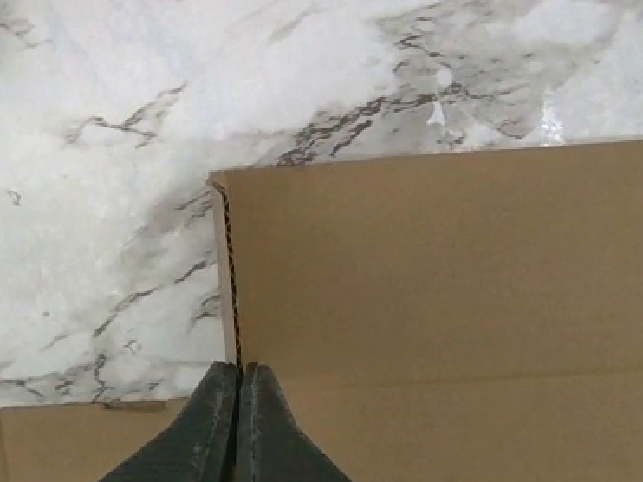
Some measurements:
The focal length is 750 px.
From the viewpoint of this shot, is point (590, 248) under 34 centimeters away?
Yes
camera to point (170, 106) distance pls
It's 19 centimeters away.
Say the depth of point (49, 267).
The camera is 20 centimeters from point (49, 267).
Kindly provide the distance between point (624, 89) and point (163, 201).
I get 12 centimeters.
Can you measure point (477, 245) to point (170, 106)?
9 centimeters or so.
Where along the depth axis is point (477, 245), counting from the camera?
About 20 centimeters from the camera.
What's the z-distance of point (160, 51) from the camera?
19 centimeters from the camera.
